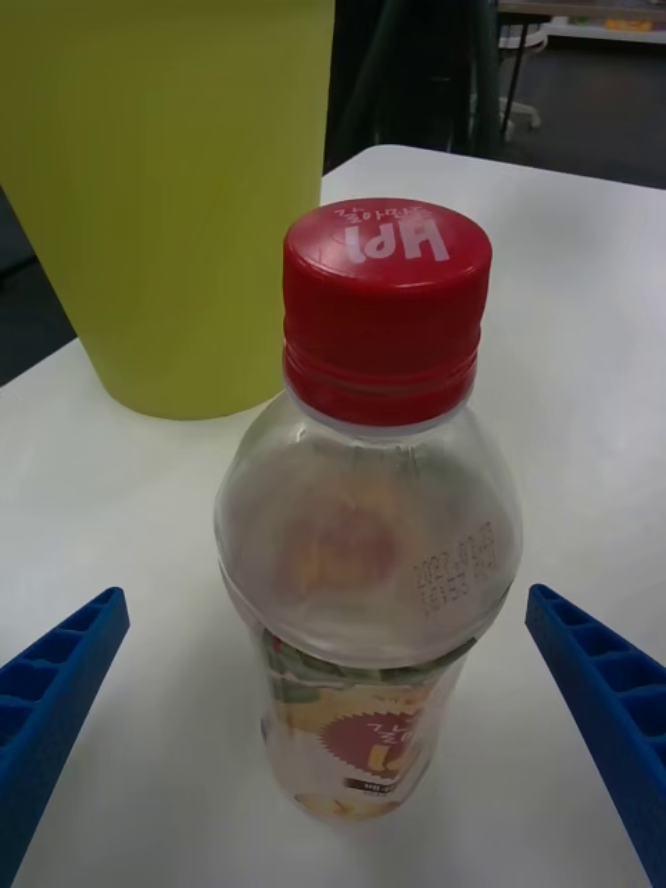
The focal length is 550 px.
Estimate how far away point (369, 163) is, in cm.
73.2
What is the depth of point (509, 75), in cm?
316.4
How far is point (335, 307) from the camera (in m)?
0.074
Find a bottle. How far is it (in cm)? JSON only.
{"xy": [364, 537], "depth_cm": 9.3}
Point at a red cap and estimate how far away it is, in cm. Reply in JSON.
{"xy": [373, 310], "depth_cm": 7.2}
